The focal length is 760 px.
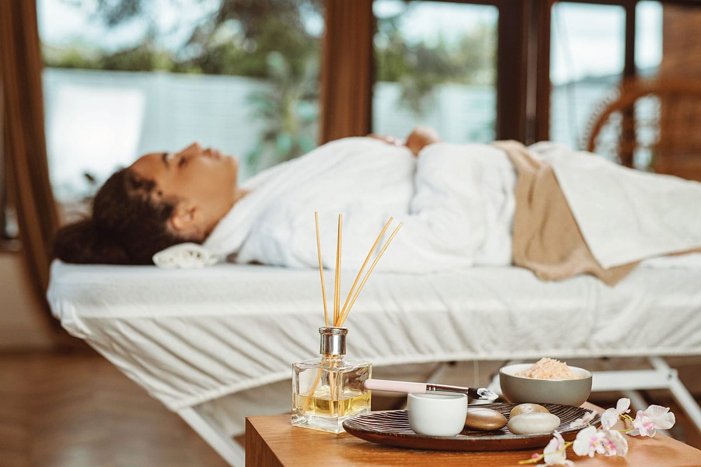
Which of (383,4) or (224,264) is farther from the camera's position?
(383,4)

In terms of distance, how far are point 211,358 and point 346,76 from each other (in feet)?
9.14

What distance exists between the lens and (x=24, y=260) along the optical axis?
3857mm

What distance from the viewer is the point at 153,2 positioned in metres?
4.13

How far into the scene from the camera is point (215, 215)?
208 centimetres

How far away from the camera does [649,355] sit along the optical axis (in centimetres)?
187

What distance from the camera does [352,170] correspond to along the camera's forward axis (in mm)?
2162

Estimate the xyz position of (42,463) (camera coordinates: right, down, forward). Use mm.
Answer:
(-844, 632, 2072)

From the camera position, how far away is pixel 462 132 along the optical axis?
4543 millimetres

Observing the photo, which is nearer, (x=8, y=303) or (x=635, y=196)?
(x=635, y=196)

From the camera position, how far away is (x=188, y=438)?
2389 millimetres

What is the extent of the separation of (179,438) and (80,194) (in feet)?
6.77

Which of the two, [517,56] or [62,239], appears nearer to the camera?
[62,239]

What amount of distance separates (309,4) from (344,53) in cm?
37

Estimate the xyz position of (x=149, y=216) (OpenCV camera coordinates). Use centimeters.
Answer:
(-52, -4, 197)

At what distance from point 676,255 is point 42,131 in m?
3.09

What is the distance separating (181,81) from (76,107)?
1.88ft

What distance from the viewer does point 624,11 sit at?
184 inches

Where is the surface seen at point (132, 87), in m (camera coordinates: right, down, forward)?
(-1.19, -0.80, 4.14)

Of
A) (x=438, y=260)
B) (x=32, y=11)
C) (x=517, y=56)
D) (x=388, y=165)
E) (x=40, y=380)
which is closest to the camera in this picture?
(x=438, y=260)

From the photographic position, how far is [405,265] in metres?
1.80

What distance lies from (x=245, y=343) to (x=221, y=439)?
0.71 ft

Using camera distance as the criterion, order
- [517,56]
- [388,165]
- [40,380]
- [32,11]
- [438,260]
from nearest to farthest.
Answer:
1. [438,260]
2. [388,165]
3. [40,380]
4. [32,11]
5. [517,56]
